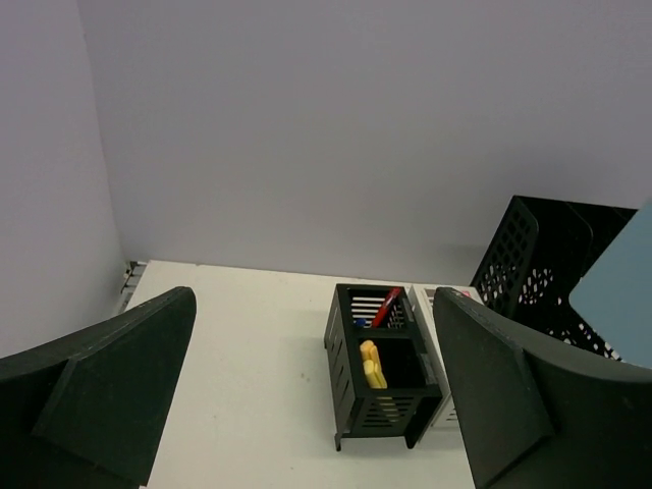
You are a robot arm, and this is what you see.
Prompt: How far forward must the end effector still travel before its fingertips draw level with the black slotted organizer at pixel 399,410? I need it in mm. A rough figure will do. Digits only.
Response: 74

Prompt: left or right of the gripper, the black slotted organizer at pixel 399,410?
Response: right

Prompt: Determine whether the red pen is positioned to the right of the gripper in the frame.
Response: yes

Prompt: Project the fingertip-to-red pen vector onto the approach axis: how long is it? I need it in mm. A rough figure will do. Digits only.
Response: 211

